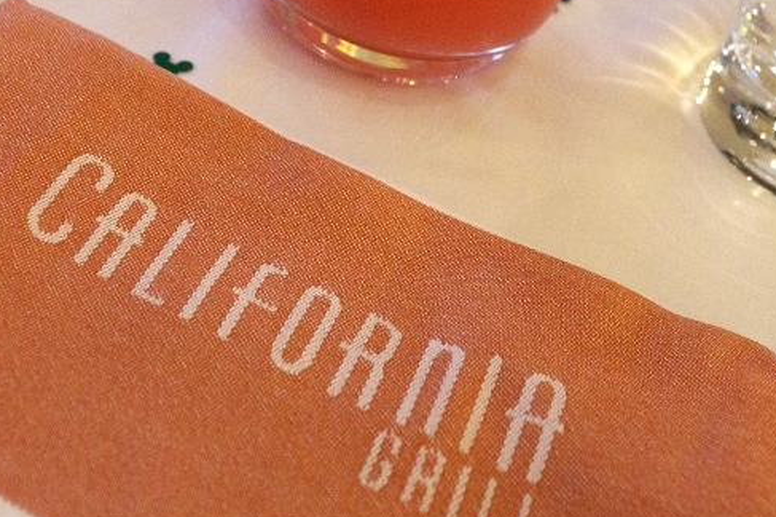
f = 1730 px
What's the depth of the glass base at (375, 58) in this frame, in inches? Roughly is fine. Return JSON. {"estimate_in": 15}
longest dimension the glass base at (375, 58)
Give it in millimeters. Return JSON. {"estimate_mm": 49}
